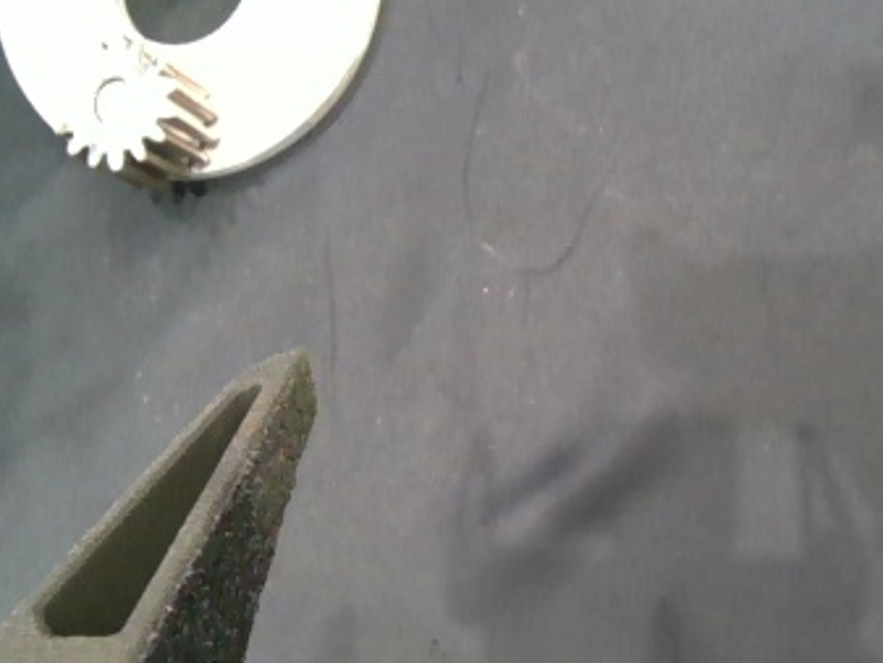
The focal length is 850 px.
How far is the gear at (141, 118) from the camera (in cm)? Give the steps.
Physical size ≈ 4.7 cm
Opposite edges: (83, 88), (208, 153)
Size in the image = √((208 − 83)² + (153 − 88)²) = 141 px
Depth = focal length × physical size / size in the image = 850 × 4.7 / 141 = 28.3 cm
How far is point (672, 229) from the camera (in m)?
0.275
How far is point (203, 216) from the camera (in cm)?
29.5
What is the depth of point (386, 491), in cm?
28.4
